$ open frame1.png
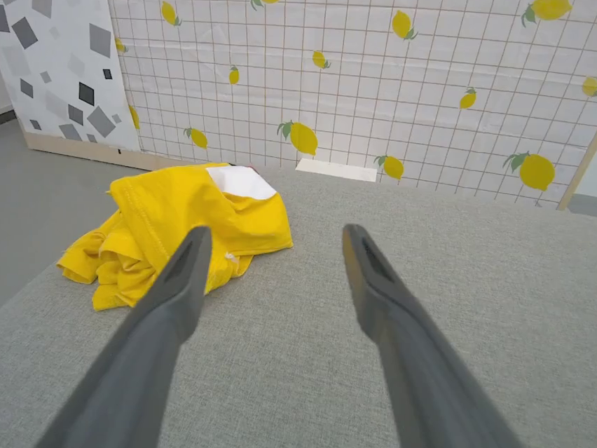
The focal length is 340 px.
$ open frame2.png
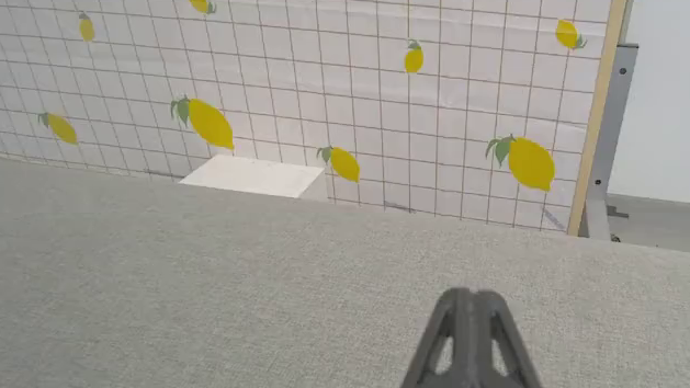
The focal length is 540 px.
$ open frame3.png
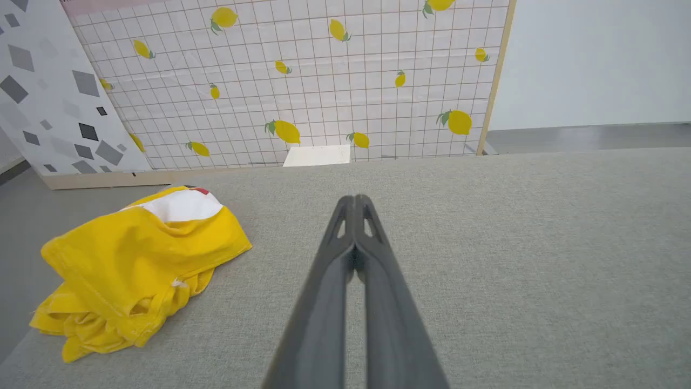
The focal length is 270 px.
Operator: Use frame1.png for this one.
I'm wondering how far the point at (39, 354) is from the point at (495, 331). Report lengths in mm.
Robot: 339
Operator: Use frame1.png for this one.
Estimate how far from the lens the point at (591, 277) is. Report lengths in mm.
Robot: 324
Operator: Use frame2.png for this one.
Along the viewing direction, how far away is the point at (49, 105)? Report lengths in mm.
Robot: 1198
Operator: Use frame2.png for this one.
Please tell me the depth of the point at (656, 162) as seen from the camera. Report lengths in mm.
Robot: 991
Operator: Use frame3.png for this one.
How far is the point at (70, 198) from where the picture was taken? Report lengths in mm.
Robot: 1072
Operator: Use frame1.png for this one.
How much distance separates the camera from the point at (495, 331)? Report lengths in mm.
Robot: 266
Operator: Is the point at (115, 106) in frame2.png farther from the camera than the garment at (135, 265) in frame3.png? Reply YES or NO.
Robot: YES
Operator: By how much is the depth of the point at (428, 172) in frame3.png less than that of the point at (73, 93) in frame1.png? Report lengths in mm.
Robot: 676
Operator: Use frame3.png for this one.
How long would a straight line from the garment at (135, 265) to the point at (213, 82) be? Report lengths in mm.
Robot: 777
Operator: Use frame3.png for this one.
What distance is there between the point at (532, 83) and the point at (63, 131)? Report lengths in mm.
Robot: 1780
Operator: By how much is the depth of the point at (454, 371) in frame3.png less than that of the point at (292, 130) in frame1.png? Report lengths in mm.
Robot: 793
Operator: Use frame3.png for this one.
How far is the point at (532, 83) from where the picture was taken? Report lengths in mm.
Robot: 985
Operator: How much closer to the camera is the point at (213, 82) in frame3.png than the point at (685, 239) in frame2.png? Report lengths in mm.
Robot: 192
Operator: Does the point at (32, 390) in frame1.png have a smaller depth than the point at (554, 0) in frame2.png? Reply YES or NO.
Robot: YES
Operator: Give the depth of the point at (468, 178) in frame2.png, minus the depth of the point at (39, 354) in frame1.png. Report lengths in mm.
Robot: 711
